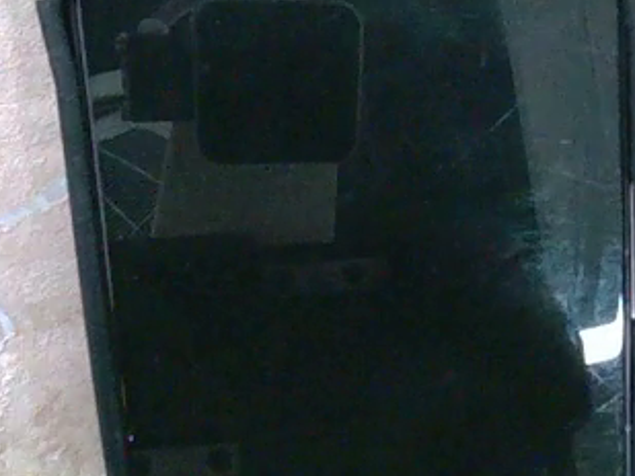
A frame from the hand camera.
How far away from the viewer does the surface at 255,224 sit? 4.4 in
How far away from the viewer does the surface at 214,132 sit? 4.3 in
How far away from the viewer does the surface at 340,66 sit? 4.3 in
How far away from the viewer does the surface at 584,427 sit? 4.8 in
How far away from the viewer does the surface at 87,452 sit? 4.6 in
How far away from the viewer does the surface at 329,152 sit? 4.3 in
